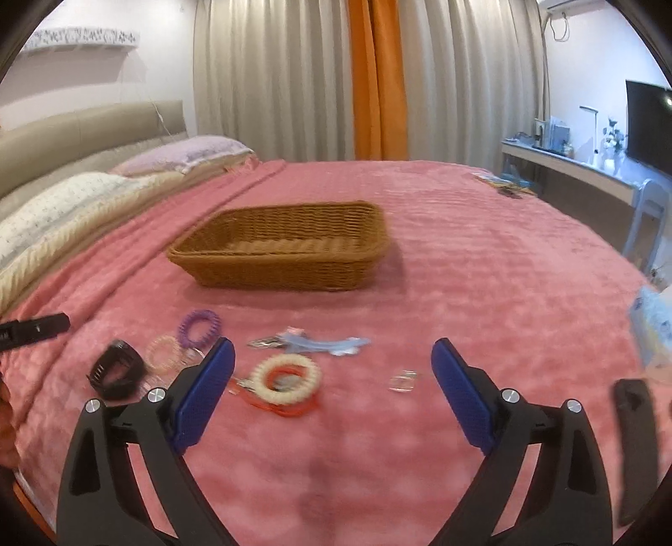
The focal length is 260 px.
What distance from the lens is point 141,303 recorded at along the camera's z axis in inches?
12.48

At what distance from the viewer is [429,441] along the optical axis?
0.145 m

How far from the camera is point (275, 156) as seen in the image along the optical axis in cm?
195.2

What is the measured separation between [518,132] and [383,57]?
1303 millimetres

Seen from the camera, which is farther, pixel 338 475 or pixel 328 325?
pixel 328 325

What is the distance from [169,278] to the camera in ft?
1.261

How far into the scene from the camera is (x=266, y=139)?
6.192ft

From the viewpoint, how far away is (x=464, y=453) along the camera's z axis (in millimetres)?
130

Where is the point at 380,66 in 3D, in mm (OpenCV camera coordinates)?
(355, -1611, 1526)

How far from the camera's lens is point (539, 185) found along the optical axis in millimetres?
1642

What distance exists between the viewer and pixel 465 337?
0.231 meters

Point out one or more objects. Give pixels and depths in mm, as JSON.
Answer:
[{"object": "pink bed", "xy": [462, 273], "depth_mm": 336}, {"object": "wicker basket", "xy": [281, 269], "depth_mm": 279}]

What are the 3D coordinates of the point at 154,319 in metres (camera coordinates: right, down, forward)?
(-0.243, 0.063, 0.284)

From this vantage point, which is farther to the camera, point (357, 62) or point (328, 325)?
point (357, 62)

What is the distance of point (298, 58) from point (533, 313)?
7.356 ft

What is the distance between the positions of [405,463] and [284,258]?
8.66 inches

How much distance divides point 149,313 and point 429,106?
2171 mm

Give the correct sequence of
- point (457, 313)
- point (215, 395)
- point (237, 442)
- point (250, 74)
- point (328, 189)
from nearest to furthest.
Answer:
point (215, 395) < point (237, 442) < point (457, 313) < point (328, 189) < point (250, 74)
